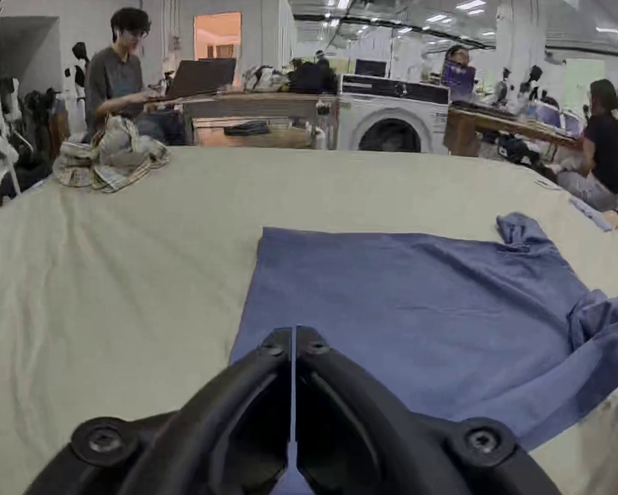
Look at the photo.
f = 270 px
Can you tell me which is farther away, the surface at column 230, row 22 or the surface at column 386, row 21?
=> surface at column 386, row 21
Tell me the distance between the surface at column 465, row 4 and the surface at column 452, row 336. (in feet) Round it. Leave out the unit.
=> 29
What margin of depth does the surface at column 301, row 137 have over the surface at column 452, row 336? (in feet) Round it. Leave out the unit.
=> 4
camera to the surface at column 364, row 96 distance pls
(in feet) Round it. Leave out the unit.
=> 4
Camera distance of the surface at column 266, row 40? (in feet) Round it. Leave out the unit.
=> 15
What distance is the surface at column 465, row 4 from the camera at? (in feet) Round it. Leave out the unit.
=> 15
